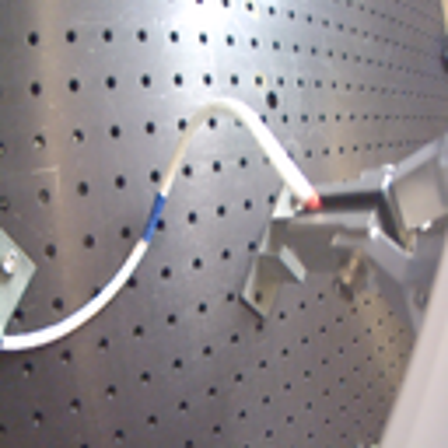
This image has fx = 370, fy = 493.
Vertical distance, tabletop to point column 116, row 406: 0.00 m.
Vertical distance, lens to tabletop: 0.22 m.
